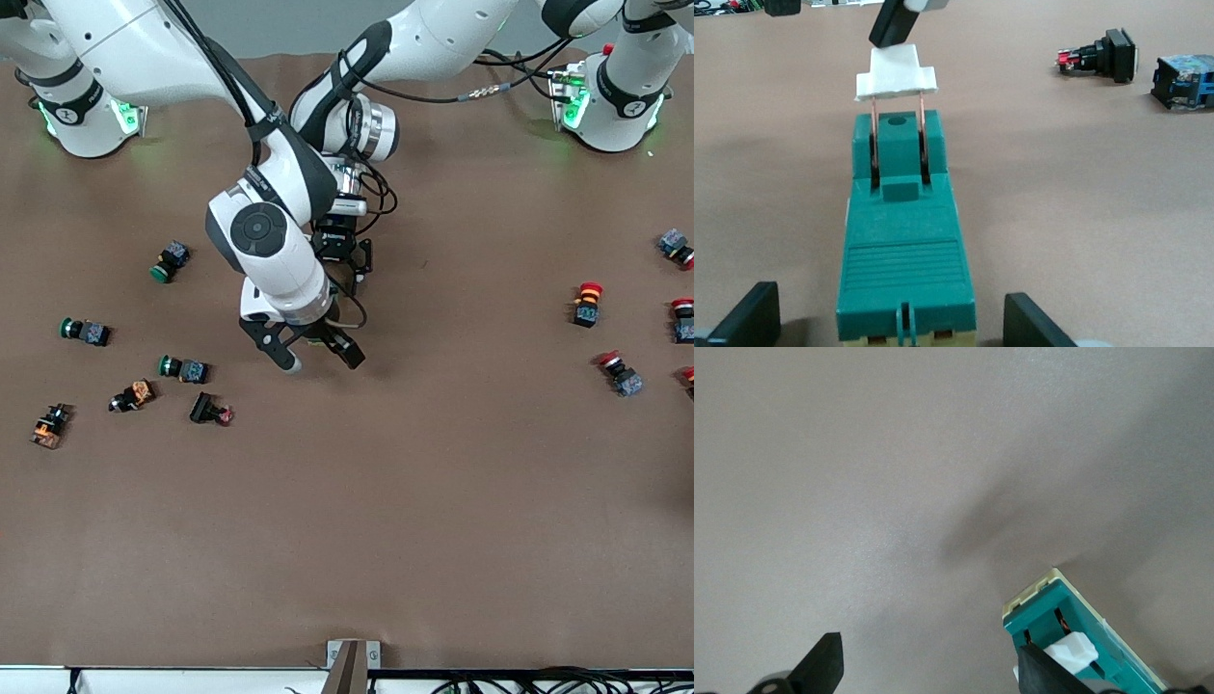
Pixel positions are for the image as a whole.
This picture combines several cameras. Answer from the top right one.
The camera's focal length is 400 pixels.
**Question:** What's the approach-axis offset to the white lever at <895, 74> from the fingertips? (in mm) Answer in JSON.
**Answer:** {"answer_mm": 44}

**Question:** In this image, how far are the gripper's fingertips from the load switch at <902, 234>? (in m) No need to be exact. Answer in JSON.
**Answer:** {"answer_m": 0.04}

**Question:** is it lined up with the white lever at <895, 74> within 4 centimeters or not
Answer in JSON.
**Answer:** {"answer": false}

